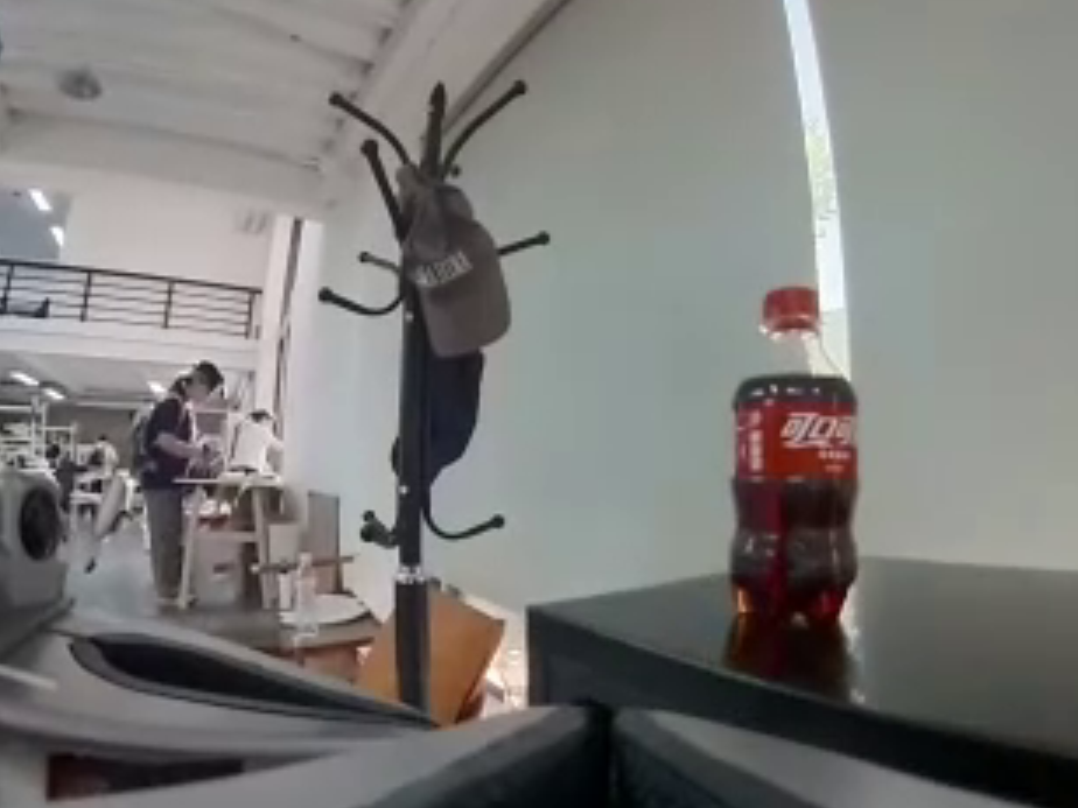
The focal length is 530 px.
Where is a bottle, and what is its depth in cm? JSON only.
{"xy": [799, 456], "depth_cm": 22.5}
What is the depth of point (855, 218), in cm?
70.5
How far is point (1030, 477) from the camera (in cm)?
52.6
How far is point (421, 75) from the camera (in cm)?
181.7
